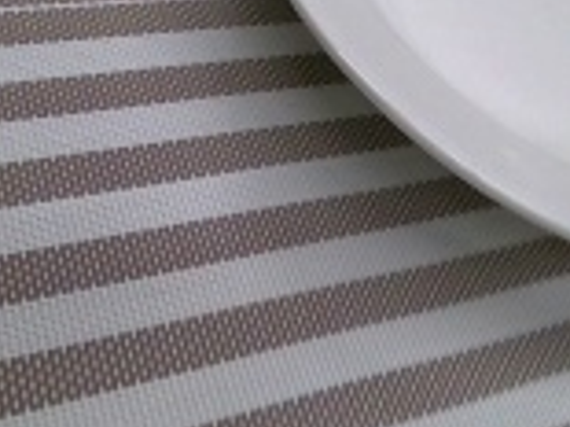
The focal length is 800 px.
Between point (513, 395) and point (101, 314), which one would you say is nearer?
point (101, 314)

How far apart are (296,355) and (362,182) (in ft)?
0.172

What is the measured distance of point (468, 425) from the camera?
0.185 m

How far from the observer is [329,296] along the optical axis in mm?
188

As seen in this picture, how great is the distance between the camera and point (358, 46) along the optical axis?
0.181m

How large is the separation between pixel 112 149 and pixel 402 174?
3.03 inches

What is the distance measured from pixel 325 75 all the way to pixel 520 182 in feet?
0.223

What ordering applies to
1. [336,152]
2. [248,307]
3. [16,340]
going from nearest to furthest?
1. [16,340]
2. [248,307]
3. [336,152]

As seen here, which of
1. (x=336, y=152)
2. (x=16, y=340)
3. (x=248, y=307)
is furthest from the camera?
(x=336, y=152)

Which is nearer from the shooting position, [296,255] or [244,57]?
[296,255]

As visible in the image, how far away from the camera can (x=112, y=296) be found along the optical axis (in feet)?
0.552

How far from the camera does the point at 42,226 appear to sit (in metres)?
0.170

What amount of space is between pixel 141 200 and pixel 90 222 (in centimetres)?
1.4

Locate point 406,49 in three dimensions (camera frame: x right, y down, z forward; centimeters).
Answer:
(2.9, -3.9, 19.2)

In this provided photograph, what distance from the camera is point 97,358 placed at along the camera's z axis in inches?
6.31

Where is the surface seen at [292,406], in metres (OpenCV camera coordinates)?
(0.001, 0.041, 0.171)

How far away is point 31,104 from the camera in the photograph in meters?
0.184

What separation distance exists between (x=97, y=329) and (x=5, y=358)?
0.064 ft

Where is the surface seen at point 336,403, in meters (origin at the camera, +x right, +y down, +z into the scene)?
(0.011, 0.041, 0.175)

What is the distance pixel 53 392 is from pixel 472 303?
103 mm

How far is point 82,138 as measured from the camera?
0.608 feet

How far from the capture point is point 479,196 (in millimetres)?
218

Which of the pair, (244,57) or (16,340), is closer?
(16,340)
